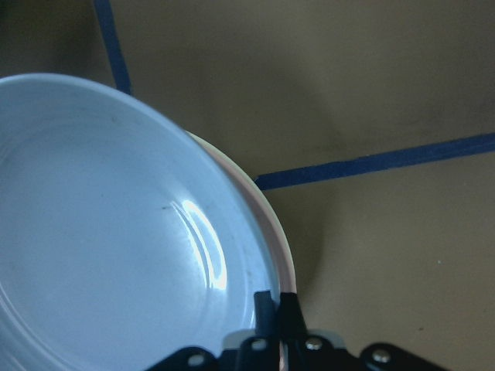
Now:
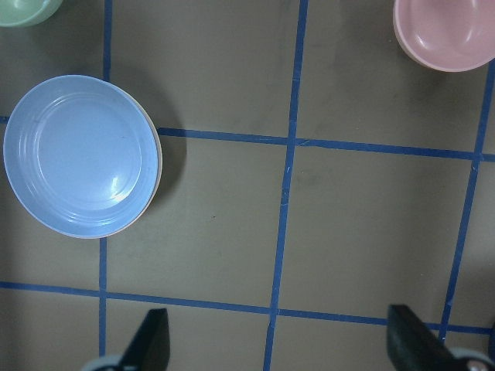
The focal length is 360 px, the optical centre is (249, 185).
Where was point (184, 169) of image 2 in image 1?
[333, 247]
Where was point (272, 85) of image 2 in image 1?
out of view
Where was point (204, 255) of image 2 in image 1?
out of view
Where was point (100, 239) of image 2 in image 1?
out of view
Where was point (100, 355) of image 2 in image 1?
out of view
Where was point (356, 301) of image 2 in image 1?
out of view
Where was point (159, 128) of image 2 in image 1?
[260, 176]
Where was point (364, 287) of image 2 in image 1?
out of view
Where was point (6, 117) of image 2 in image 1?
out of view
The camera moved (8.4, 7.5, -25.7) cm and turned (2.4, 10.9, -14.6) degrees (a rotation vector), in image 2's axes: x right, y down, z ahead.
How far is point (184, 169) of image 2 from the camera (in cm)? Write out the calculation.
Match in image 1: (333, 247)
Lens distortion: small
With the camera's turn undone = (333, 247) rotated by (-2.4, -10.9, 14.6) degrees = (244, 271)
Parallax in y = 271 - 169 = 102 px
Pixels from centre = 271 - 185 = 86 px
Depth = (focal length × move down - pixels from centre × move ahead) / parallax = (360 × 7.5 - 86 × (-25.7)) / 102 = (2700 - (-2210.2)) / 102 = 4910.2 / 102 = 48.1 cm
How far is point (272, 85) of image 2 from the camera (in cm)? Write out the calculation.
Match in image 1: out of view, so can't triangulate
Estimated depth ≈ 45.7 cm
